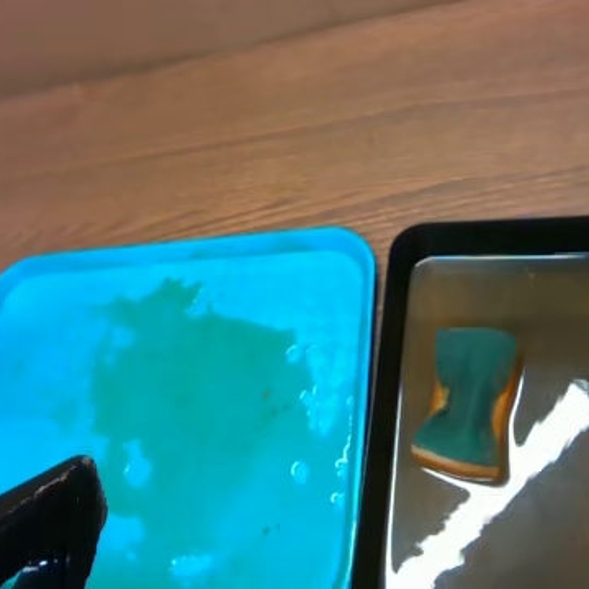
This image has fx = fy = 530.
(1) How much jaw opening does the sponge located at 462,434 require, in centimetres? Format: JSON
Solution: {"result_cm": 5.0}
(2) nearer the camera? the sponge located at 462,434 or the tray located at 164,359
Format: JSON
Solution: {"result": "sponge"}
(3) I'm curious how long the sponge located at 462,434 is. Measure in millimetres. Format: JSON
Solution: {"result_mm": 97}
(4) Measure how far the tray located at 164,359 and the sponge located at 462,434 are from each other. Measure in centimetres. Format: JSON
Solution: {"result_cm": 26.3}
